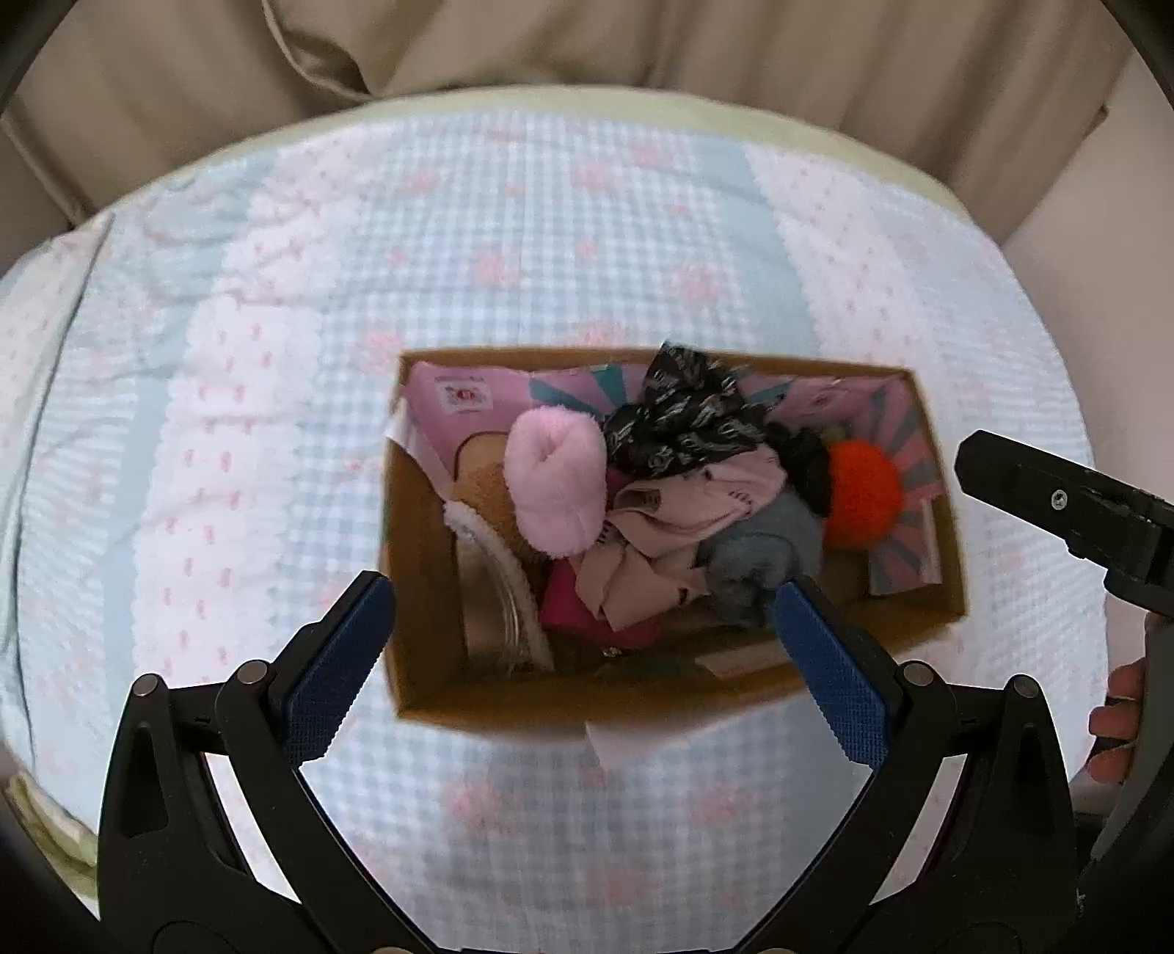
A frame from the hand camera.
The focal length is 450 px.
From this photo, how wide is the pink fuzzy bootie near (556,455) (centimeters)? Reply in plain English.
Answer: From the image, the width of the pink fuzzy bootie near (556,455) is estimated at 5 centimeters.
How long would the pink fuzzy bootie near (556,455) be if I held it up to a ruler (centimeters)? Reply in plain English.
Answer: The overall length of the pink fuzzy bootie near (556,455) works out to 7 centimeters.
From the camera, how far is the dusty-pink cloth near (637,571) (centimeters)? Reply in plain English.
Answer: The dusty-pink cloth near (637,571) appears at a camera distance of 23 centimeters.
